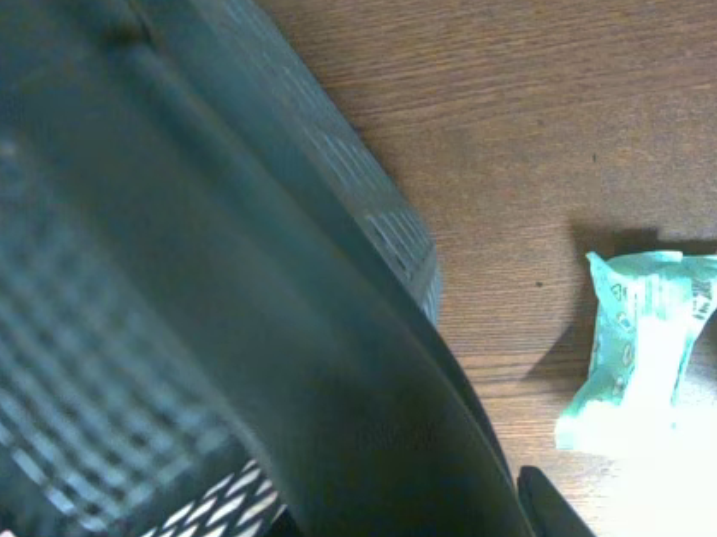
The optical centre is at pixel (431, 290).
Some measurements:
**Question:** Hey, could you tell me where the mint pouch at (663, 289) sits relative to the gripper camera? Give me x, y, z in cm, with the axes defined as x right, y up, z backward.
**Answer:** (11.9, 0.1, -28.5)

